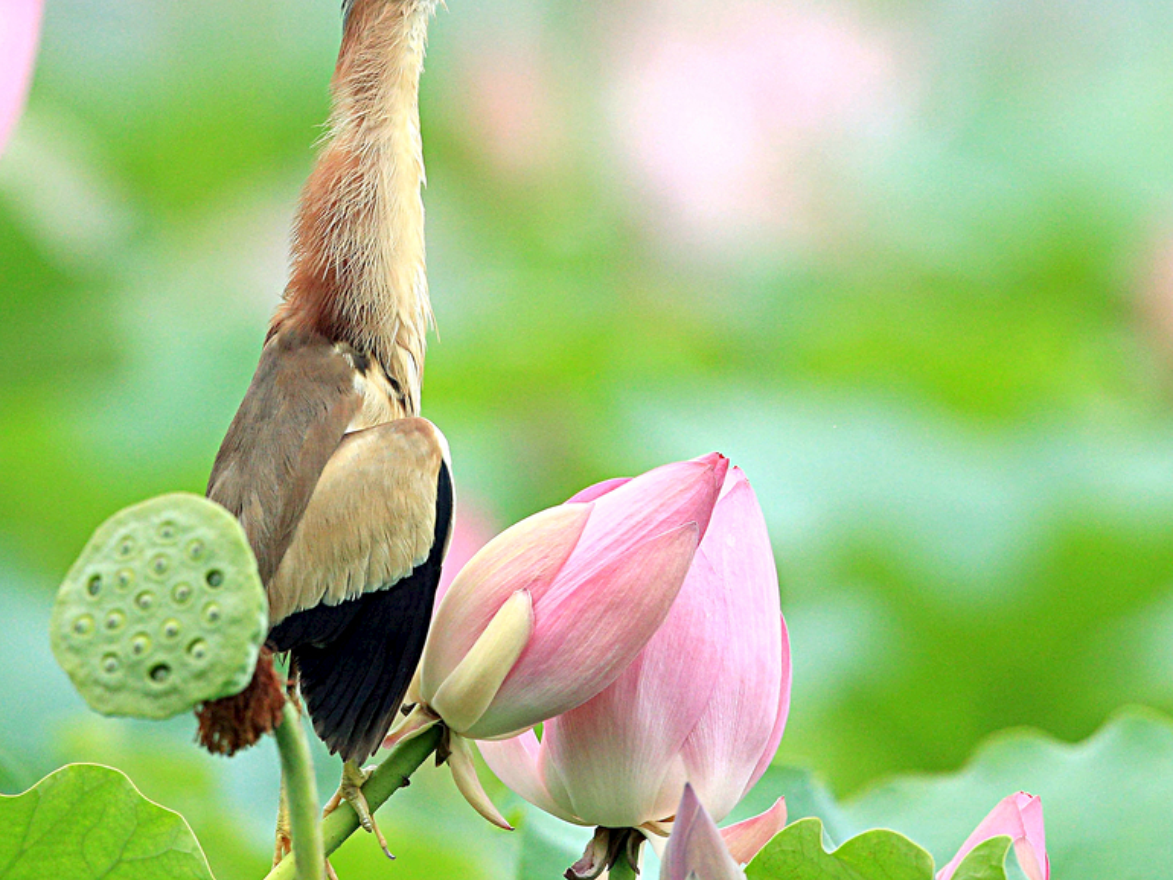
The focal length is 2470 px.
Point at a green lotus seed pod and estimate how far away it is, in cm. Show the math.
Position in the image: (160, 609)
Edge pixels: (93, 710), (226, 512)
Span in the image = √((226 − 93)² + (710 − 512)²) = 239 px
Actual span ≈ 6.1 cm
Depth = focal length × actual span ÷ span in the image = 2470 × 6.1 ÷ 239 = 63.0 cm
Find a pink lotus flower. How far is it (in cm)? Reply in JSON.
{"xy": [677, 705], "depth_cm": 76.7}
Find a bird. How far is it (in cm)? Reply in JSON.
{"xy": [354, 395], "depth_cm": 80.9}
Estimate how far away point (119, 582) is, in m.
0.638
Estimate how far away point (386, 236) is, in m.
0.829
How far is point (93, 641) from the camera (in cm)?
63.2
